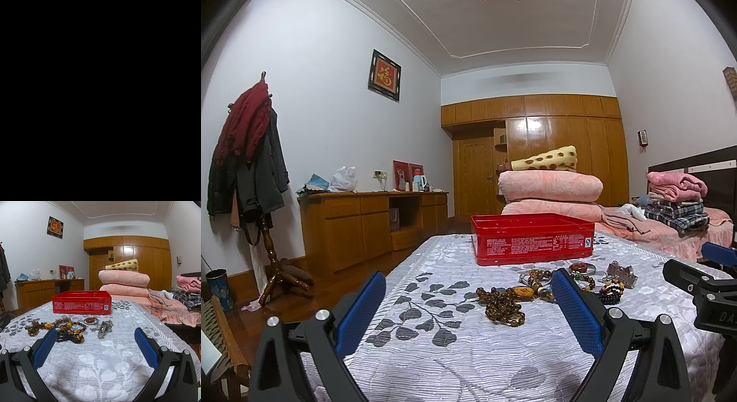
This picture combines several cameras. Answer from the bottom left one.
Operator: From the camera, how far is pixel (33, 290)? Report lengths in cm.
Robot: Maybe 141.0 cm.
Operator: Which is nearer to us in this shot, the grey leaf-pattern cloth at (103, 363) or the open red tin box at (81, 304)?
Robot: Should be the grey leaf-pattern cloth.
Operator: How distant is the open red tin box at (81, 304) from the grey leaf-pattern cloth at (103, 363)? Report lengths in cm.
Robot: Somewhere around 25.6 cm.
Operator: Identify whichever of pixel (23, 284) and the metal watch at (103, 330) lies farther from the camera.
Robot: Pixel (23, 284) is deeper.
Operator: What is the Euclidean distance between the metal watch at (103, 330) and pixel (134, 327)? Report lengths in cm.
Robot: About 10.8 cm.
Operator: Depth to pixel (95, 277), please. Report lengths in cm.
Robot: 426.0 cm.
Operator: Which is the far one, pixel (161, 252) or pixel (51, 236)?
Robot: The farther one is pixel (161, 252).
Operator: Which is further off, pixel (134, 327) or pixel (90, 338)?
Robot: Pixel (134, 327) is further.
